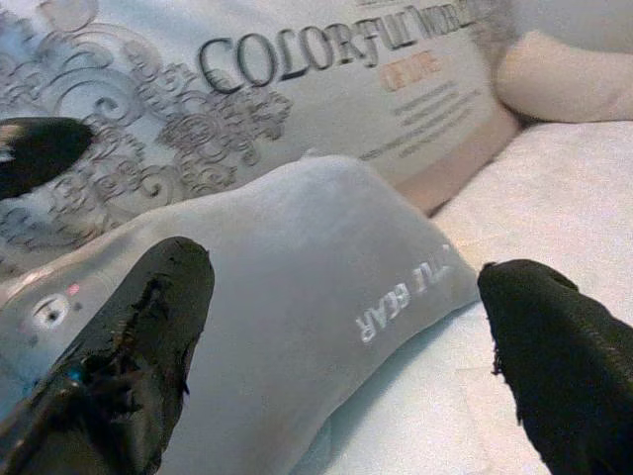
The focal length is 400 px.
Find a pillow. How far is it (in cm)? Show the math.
Position in the image: (555, 81)
Opposite edges: (558, 121), (576, 47)
Apparent size = sqrt((576 - 558)^2 + (121 - 47)^2) = 76 px
Real size: about 16.4 cm
Distance from the camera = focal length * real size / apparent size = 400 * 16.4 / 76 = 86.3 cm
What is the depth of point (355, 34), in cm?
57.8
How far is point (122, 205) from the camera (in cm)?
33.1
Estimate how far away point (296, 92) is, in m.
0.49
